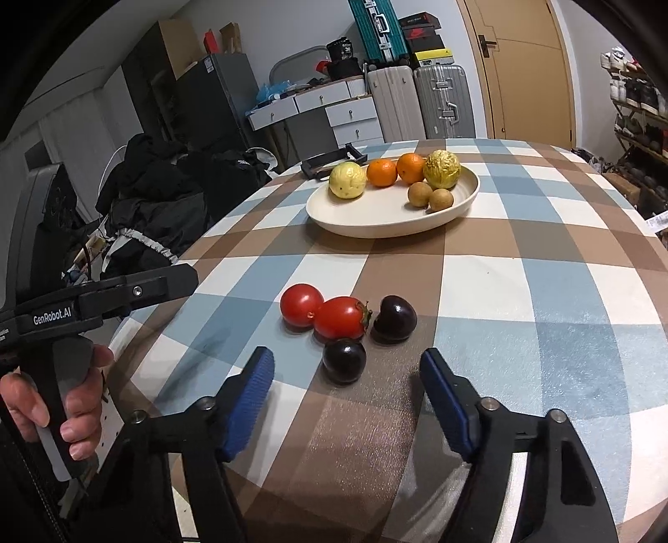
Report the depth value at the checked-cloth round table near column 542, row 259. Use cm. Roughly is fine. Return JSON. -> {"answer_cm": 16}
Let me know the depth of the shallow cream plate near column 375, row 225. Use cm. Roughly is fine. Return JSON. -> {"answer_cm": 20}
I need to know: is the spot at pixel column 214, row 133 nearer the camera than the spot at pixel column 363, row 430 is? Return JSON. -> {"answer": false}
Out of the spot at pixel column 259, row 178 and the spot at pixel column 249, row 485, which is closer in? Return JSON. -> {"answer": "spot at pixel column 249, row 485"}
I want to know how far the spot at pixel column 557, row 267 is from the camera. Use cm. Roughly is fine. Return JSON. -> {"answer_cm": 15}
is the camera less than 4 cm away from the spot at pixel column 469, row 414
Return JSON. -> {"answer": false}
What depth would a depth sensor at the camera report for the spot at pixel column 302, row 158? Use cm. Roughly is fine. Return JSON. -> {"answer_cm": 220}
What's the spatial distance between the shallow cream plate near column 375, row 225 and the spot at pixel column 302, row 158? Use cm. Roughly is fine. Return JSON. -> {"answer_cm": 237}
